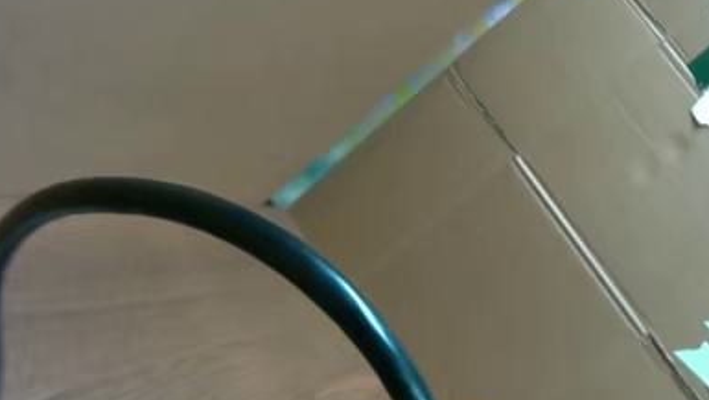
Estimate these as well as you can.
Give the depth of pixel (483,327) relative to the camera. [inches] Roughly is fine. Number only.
42

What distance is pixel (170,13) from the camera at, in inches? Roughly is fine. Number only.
27

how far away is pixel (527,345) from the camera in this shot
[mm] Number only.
1021

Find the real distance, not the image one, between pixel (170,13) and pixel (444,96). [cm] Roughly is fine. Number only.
55

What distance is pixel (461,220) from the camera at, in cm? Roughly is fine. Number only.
109

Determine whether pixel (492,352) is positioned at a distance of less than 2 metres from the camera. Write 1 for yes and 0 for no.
1

